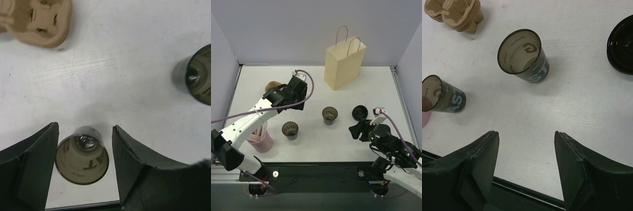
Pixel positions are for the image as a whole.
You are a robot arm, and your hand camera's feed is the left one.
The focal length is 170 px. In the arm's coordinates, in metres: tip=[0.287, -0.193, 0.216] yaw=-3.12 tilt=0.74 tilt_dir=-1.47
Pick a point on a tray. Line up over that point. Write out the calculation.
Tray: at (16, 19)
Going straight down, the gripper lands at: (97, 100)
Offset right in the picture ≈ -0.135 m
Offset up in the picture ≈ 0.142 m
Picture right, in the arm's axes = (cos(yaw), sin(yaw)) = (cos(-3.12), sin(-3.12)) = (-1.000, -0.022)
Picture up, in the arm's axes = (-sin(yaw), cos(yaw)) = (0.022, -1.000)
Move = offset right × picture right + offset up × picture up = -0.135 × (-1.000, -0.022) + 0.142 × (0.022, -1.000) = (0.138, -0.139) m
New position = tip + move = (0.287, -0.193) + (0.138, -0.139) = (0.425, -0.332) m
Length of the move = √(0.138² + (-0.139)²) = 0.196 m
Already lined up (within 0.02 m)? 0.196 ≥ 0.02, so no
